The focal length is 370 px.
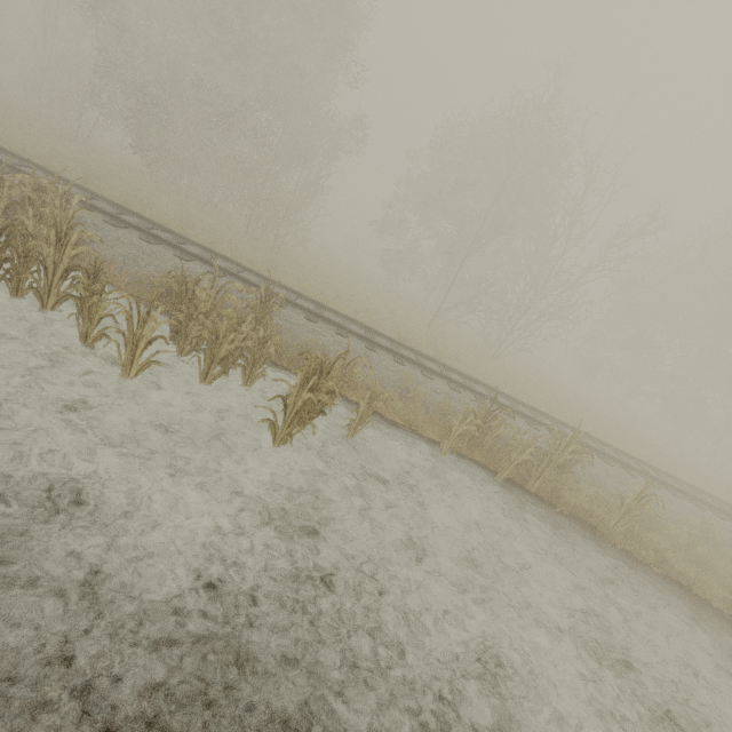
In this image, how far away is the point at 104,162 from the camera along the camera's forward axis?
21219 mm

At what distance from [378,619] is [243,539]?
6.07 feet

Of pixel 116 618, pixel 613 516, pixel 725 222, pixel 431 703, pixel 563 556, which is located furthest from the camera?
pixel 725 222

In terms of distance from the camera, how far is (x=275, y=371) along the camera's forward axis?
8.59 m

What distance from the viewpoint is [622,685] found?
16.9ft

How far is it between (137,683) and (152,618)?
494mm

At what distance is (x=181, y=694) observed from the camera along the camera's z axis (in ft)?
9.45

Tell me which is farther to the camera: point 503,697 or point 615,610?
point 615,610

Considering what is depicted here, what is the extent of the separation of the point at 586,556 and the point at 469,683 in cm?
509

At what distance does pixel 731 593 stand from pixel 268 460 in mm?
11778

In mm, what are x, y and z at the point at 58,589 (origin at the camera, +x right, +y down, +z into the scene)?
(-2616, 1904, 3117)

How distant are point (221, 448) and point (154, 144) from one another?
22031 mm

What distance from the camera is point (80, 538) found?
3.56 meters

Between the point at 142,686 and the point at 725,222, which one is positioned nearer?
the point at 142,686

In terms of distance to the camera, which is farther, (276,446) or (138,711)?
(276,446)

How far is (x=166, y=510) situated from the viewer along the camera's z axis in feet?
14.0

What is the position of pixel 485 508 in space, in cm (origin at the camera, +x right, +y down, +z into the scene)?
(249, 297, 762)

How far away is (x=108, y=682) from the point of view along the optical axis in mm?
2750

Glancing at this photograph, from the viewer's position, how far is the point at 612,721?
456 cm

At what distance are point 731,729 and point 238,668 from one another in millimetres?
7314

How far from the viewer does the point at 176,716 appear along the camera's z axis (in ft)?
9.04

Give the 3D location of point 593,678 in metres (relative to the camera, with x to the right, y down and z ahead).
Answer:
(3.11, 4.28, 5.01)

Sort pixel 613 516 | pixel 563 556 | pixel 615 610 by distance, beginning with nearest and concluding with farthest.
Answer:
pixel 615 610 → pixel 563 556 → pixel 613 516
